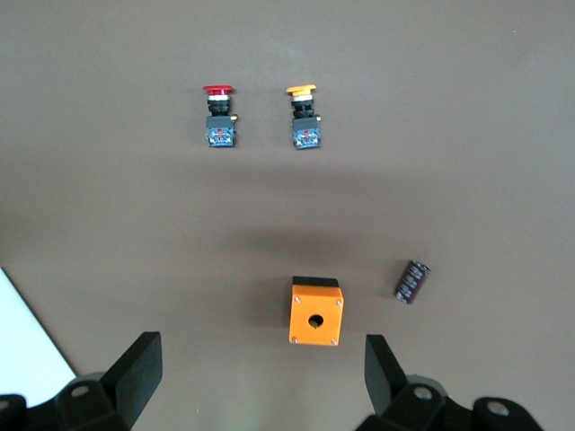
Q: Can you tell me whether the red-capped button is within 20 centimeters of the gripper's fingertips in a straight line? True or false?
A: False.
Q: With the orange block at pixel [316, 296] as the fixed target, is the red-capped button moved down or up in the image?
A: down
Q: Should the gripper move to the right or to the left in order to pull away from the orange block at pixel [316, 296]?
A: left
